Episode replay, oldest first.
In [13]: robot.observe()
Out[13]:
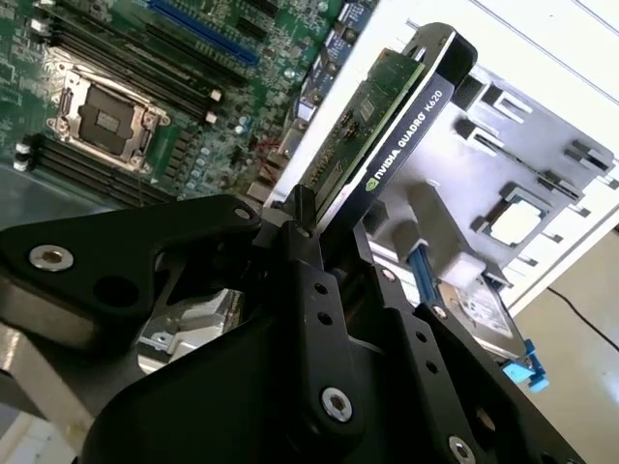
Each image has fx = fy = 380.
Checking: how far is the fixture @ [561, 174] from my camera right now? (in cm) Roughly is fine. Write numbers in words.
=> thirty-nine centimetres
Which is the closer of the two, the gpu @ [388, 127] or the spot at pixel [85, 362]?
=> the spot at pixel [85, 362]
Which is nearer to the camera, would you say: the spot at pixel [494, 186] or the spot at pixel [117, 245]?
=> the spot at pixel [117, 245]
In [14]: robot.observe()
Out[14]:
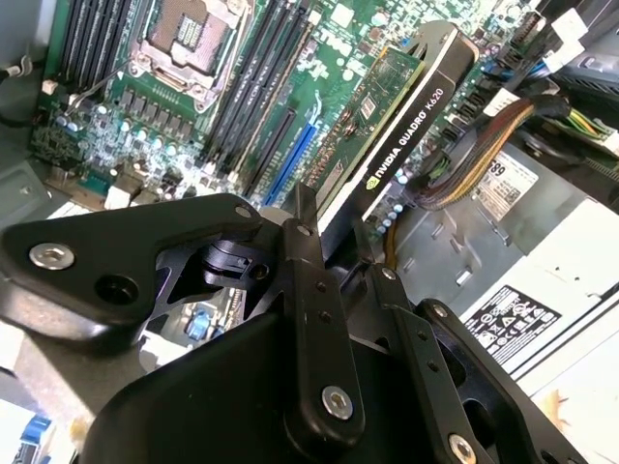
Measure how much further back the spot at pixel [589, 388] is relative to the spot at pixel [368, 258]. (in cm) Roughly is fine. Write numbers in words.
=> sixty-nine centimetres
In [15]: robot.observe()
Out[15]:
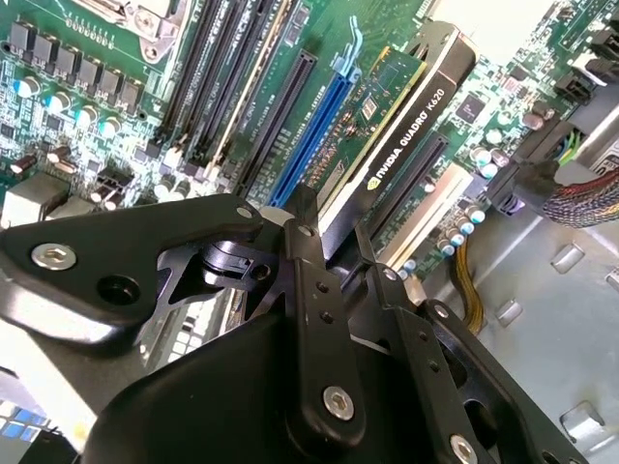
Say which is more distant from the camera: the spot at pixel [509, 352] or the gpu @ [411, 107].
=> the spot at pixel [509, 352]
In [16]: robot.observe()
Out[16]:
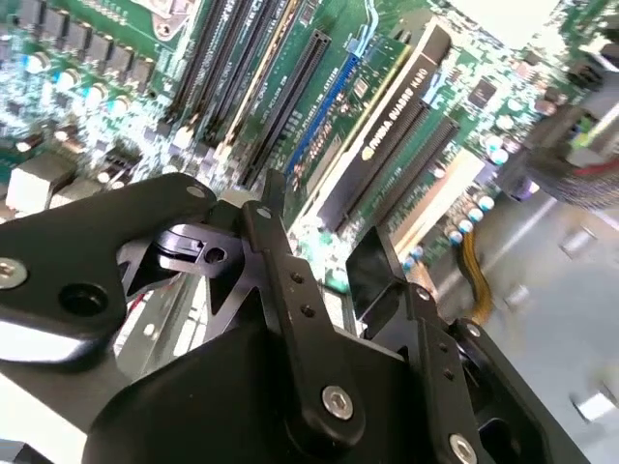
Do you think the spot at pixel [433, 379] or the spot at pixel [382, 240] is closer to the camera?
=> the spot at pixel [433, 379]
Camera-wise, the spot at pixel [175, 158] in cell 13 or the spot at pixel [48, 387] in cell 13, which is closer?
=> the spot at pixel [48, 387] in cell 13
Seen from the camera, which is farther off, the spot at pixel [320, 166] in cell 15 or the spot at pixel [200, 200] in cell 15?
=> the spot at pixel [320, 166] in cell 15
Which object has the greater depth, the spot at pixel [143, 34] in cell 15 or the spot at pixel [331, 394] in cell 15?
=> the spot at pixel [143, 34] in cell 15
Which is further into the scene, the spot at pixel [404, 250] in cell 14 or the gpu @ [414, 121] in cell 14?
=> the spot at pixel [404, 250] in cell 14
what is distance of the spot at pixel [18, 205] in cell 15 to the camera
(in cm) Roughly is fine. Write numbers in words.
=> nineteen centimetres
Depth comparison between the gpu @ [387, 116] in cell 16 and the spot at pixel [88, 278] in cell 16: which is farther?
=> the gpu @ [387, 116] in cell 16
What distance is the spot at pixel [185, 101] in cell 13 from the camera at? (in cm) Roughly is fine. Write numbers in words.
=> thirty-four centimetres
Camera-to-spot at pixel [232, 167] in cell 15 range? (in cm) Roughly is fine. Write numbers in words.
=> twenty-one centimetres
